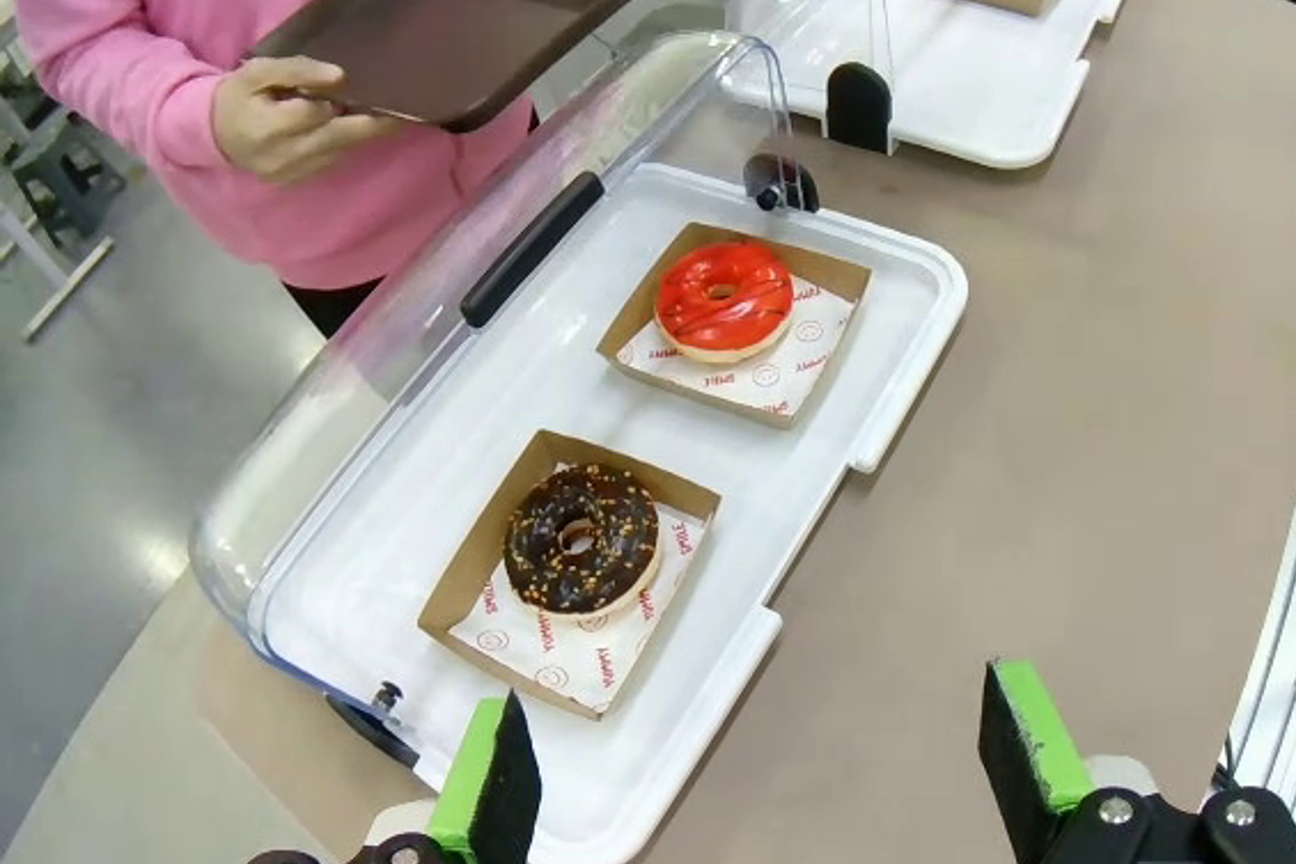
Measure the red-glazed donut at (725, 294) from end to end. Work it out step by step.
True span ≈ 8.8 cm
Edges: (657, 302), (792, 302)
Span in the image = 792 - 657 = 135 px
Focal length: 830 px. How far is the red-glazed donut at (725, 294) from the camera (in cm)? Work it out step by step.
Distance = focal length · true span / span in the image = 830 · 8.8 / 135 = 54.1 cm
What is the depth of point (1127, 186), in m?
0.596
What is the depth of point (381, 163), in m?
0.657
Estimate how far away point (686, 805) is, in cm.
40.6
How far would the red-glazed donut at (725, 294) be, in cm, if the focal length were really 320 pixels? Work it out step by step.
Distance = focal length · true span / span in the image = 320 · 8.8 / 135 = 20.9 cm
